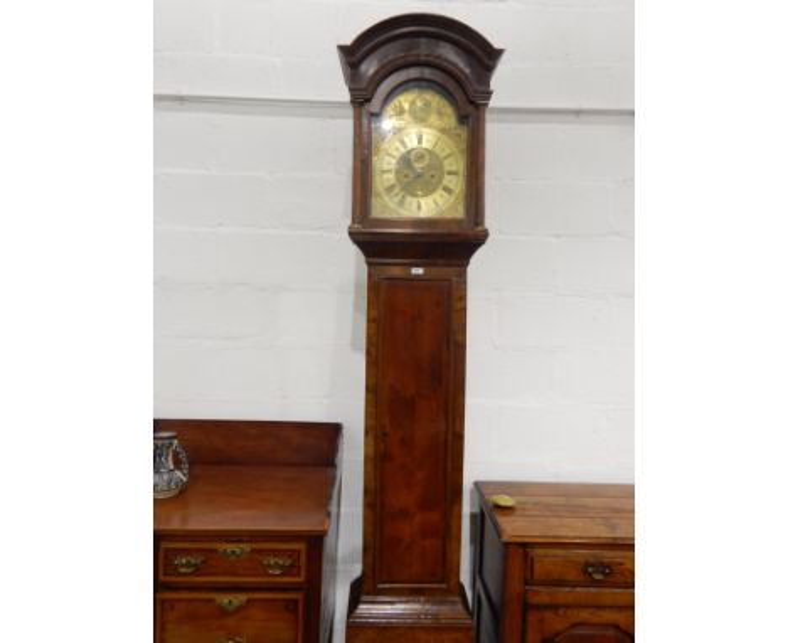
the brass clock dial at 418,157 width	0.27 m.
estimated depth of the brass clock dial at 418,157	2.69 m.
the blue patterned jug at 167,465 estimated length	0.20 m.
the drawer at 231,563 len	0.42 m.
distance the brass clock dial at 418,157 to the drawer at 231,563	1.30 m.
